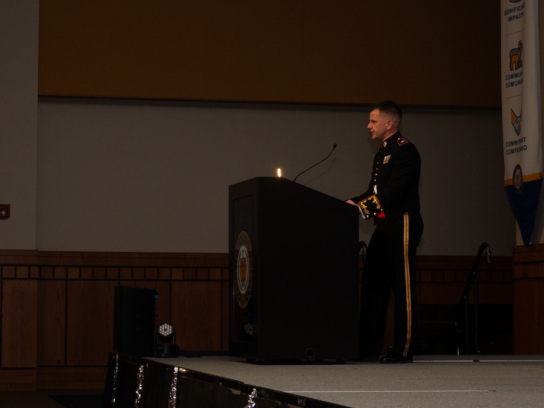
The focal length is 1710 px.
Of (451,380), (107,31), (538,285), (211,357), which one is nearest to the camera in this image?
(451,380)

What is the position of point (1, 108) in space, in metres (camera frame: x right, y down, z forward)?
(-1.99, -0.70, 12.59)

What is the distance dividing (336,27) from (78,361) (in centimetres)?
331

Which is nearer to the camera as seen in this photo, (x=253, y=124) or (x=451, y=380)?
(x=451, y=380)

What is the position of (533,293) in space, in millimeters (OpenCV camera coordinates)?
(1696, 580, 11057)

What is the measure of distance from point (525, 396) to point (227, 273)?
9.11 m

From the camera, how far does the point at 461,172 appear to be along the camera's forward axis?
13.8 m

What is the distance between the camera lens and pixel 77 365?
12.7m

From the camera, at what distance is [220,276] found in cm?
1317

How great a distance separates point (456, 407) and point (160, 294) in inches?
364

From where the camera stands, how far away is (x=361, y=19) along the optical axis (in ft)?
44.4

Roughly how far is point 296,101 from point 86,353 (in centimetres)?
254

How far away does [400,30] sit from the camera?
44.5 ft

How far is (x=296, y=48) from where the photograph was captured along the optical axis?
527 inches

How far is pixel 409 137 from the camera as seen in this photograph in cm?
1364

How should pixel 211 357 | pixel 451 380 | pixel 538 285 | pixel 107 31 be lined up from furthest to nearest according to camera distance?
pixel 107 31, pixel 538 285, pixel 211 357, pixel 451 380

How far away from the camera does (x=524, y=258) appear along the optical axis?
1132 cm

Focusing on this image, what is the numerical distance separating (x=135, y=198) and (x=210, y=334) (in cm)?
119

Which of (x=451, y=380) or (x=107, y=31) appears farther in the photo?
(x=107, y=31)

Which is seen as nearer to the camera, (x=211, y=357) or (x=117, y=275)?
(x=211, y=357)

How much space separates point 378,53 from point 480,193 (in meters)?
1.41

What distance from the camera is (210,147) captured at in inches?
525

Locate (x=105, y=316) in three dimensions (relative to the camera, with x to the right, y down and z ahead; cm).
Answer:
(-125, 84, 1282)
